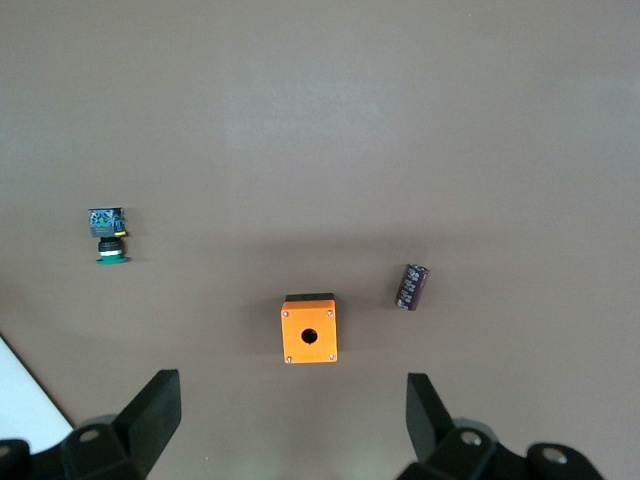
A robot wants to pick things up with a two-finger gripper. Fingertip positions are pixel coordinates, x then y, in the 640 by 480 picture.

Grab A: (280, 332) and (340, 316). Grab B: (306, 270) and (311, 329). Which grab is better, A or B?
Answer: A

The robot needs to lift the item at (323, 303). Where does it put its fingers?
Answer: [[278, 327], [342, 325]]

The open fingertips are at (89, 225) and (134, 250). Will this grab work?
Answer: Yes

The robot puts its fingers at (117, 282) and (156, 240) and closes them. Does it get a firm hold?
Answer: No

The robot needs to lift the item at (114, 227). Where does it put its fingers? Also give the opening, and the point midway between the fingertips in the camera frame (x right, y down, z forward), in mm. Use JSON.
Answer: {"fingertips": [[91, 238], [140, 265]], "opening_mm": 79, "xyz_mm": [-297, 15, 553]}

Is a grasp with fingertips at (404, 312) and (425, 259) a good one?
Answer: Yes

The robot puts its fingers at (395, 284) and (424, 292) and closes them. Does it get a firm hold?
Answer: Yes

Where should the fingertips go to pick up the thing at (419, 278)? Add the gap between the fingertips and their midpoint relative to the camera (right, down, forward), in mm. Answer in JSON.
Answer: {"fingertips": [[394, 281], [426, 290]], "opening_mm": 48, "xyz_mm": [127, 64, 560]}

